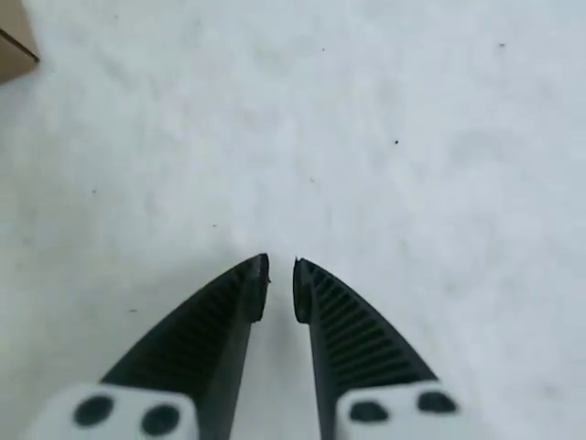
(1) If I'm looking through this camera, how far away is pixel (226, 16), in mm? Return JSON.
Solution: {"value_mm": 181}
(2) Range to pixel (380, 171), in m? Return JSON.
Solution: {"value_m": 0.168}
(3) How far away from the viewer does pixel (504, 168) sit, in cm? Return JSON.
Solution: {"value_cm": 16.6}
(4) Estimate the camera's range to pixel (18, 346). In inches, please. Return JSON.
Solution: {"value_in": 6.5}
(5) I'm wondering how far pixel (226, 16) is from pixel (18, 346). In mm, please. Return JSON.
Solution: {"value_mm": 161}
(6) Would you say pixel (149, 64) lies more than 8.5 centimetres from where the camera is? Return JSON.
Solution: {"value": true}
